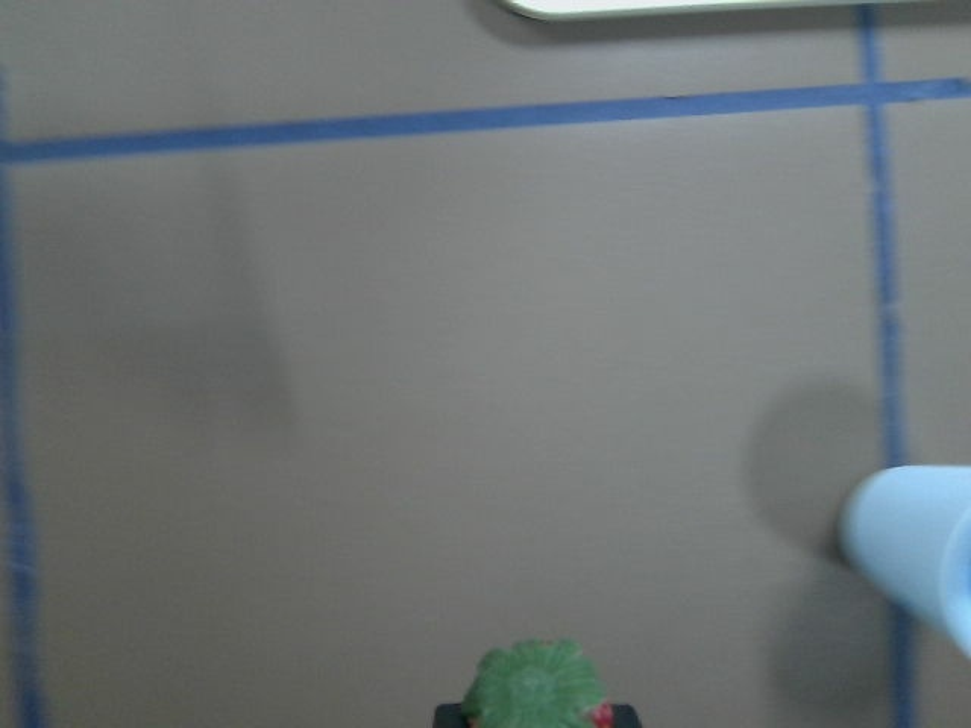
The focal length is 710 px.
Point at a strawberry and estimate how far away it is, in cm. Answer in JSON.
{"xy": [536, 686], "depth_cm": 14.2}
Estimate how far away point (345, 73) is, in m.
0.313
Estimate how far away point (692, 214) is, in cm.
32.8
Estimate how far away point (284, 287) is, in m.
0.312
